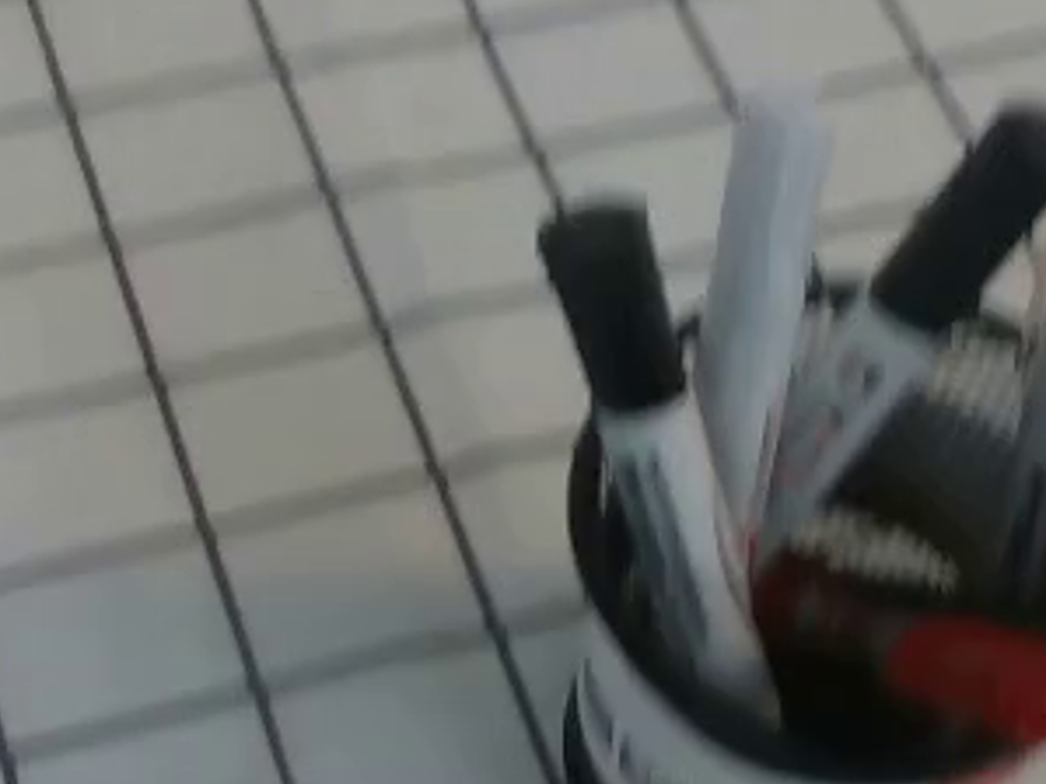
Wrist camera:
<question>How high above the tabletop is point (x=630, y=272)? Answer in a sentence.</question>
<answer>Relative to the tabletop, the height of point (x=630, y=272) is 13.3 centimeters.</answer>
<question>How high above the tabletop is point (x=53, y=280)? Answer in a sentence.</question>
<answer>Point (x=53, y=280) is 0.0 centimeters above the tabletop.</answer>
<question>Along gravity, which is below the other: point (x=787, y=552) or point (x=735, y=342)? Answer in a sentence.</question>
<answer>The one that's lower is point (x=787, y=552).</answer>
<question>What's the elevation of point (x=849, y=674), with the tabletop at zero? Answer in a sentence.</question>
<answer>Point (x=849, y=674) is 7.9 centimeters above the tabletop.</answer>
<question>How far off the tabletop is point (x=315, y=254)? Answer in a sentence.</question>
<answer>Relative to the tabletop, the height of point (x=315, y=254) is 0.0 centimeters.</answer>
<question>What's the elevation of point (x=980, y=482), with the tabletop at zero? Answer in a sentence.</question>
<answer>Point (x=980, y=482) is 8.1 centimeters above the tabletop.</answer>
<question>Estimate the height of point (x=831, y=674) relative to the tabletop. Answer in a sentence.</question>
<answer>Point (x=831, y=674) is 7.8 centimeters above the tabletop.</answer>
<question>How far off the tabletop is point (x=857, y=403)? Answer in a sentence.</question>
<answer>Relative to the tabletop, the height of point (x=857, y=403) is 9.4 centimeters.</answer>
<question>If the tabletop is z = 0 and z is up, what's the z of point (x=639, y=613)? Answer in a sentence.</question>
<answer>Point (x=639, y=613) is 8.3 centimeters above the tabletop.</answer>
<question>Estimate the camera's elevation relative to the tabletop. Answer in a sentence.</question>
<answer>The lens's height over the tabletop is 35.6 centimeters.</answer>
